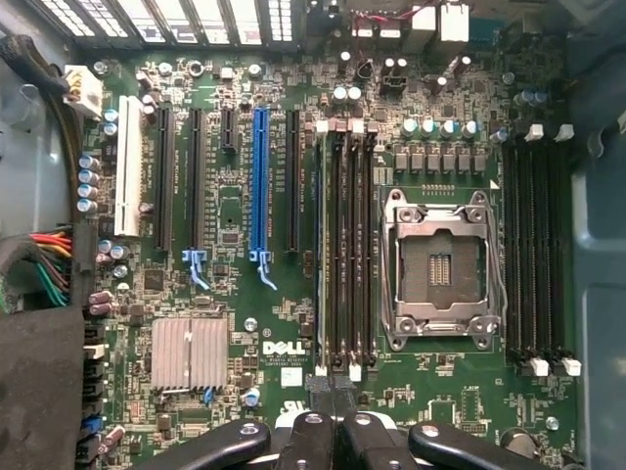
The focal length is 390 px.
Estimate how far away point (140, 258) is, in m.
0.247
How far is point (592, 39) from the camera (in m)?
0.237
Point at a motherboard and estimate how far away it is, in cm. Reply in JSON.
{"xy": [344, 211], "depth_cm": 25.1}
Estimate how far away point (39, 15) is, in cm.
21.8
